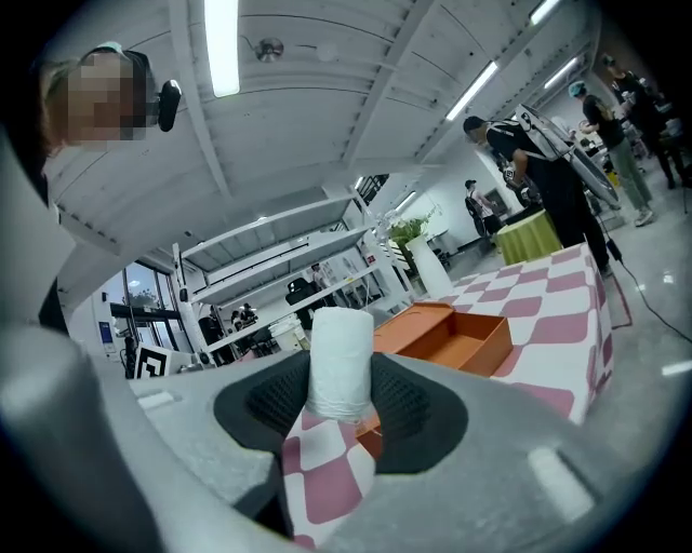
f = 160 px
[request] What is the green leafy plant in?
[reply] A white vase
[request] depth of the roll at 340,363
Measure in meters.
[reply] 0.09
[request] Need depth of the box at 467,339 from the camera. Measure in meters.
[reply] 0.25
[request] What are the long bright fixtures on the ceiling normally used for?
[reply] Lighting the room
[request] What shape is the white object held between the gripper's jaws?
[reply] Roughly cylindrical
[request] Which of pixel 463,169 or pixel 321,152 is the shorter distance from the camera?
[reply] pixel 321,152
